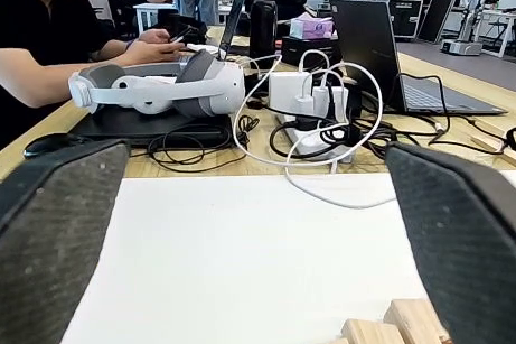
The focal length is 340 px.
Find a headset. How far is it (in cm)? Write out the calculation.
Location: (204, 86)
Endpoints: (73, 101), (243, 78)
Size in pixels = √((243 - 73)² + (101 - 78)²) = 172 px
Physical size ≈ 26.8 cm
Depth = focal length × physical size / size in pixels = 340 × 26.8 / 172 = 53.0 cm
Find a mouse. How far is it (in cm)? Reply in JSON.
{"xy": [39, 143], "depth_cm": 46.1}
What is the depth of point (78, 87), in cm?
52.1
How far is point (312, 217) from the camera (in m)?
0.374
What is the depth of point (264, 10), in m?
1.058
